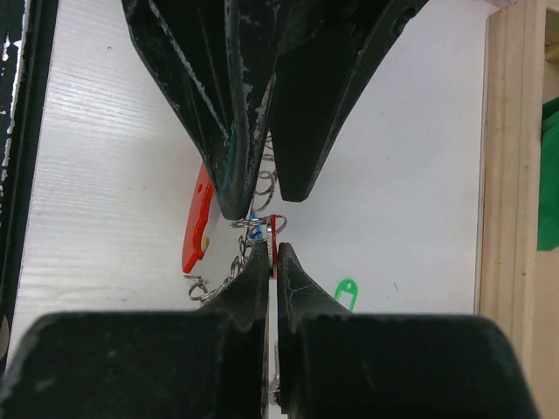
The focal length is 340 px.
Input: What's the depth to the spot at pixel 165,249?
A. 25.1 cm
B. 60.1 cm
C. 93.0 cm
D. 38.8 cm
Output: A. 25.1 cm
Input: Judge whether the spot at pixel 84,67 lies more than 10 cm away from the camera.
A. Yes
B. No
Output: A. Yes
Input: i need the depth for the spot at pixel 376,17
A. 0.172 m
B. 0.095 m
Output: B. 0.095 m
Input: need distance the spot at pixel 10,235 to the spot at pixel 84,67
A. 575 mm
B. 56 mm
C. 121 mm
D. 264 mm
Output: C. 121 mm
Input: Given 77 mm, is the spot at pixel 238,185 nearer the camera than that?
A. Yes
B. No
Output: B. No
